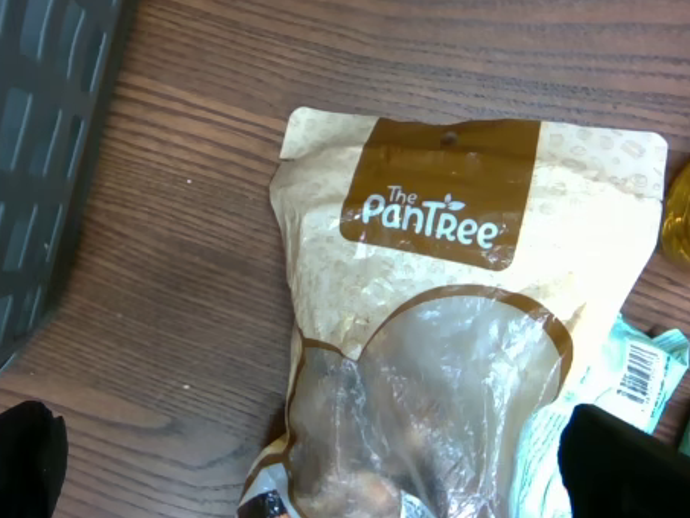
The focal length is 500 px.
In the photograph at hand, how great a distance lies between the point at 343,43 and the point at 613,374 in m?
0.197

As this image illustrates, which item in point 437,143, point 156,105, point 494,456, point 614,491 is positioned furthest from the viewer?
point 156,105

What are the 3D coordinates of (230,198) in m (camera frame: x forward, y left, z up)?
(0.245, 0.058, 0.030)

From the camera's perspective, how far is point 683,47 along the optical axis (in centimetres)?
24.8

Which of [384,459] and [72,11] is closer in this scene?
[72,11]

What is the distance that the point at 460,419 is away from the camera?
0.628 ft

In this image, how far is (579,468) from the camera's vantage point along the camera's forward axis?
0.093m

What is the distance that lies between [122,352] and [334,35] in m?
0.193

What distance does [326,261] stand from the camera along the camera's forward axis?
0.210 m

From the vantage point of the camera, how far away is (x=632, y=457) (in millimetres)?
78

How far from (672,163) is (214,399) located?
25.4cm

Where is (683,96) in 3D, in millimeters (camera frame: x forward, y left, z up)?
(249, -160, 77)

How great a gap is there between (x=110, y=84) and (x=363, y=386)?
18.0 cm

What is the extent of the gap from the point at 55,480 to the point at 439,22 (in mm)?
242

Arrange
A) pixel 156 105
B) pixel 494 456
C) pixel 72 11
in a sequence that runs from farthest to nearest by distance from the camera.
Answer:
pixel 156 105 > pixel 494 456 > pixel 72 11

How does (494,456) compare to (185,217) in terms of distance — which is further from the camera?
(185,217)

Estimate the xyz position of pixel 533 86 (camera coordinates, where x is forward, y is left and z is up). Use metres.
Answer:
(0.247, -0.090, 0.083)

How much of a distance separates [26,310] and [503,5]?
0.842 ft

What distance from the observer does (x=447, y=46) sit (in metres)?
0.244

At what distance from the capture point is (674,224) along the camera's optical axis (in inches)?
9.52

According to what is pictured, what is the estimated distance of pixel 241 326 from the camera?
0.818 feet

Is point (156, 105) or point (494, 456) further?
point (156, 105)

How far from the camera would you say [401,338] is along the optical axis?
0.199 m
